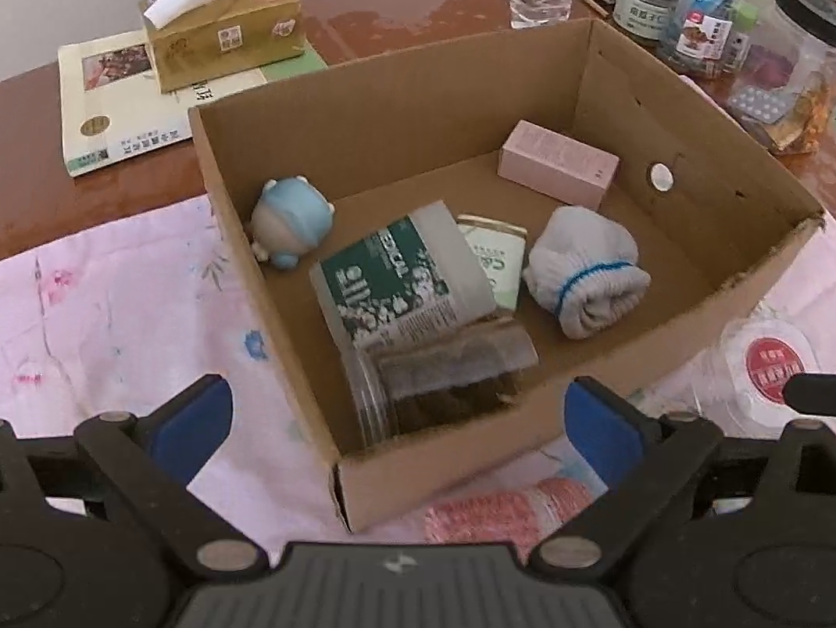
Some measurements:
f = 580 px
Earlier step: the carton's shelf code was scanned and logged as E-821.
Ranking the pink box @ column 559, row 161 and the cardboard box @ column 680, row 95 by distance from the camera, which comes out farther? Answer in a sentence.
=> In this photo, of the pink box @ column 559, row 161 and the cardboard box @ column 680, row 95, the more distant one is the pink box.
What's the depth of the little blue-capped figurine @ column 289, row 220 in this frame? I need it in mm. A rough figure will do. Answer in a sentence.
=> Along the camera's viewing axis, the little blue-capped figurine @ column 289, row 220 is 330 millimetres out.
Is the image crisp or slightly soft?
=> Slightly soft and grainy
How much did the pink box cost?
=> I can't tell its price from the photo.
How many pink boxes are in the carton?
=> Just one
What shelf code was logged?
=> E-821
